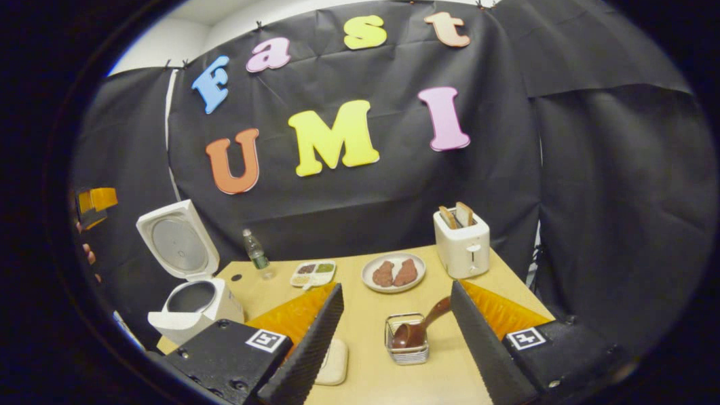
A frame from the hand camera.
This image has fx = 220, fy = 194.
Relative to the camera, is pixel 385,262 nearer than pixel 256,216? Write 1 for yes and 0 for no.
1
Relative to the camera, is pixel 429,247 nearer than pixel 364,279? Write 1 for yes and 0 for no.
0
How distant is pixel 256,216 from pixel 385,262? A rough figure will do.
About 0.64 meters apart.
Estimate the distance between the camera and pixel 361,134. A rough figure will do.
That's 0.86 meters.
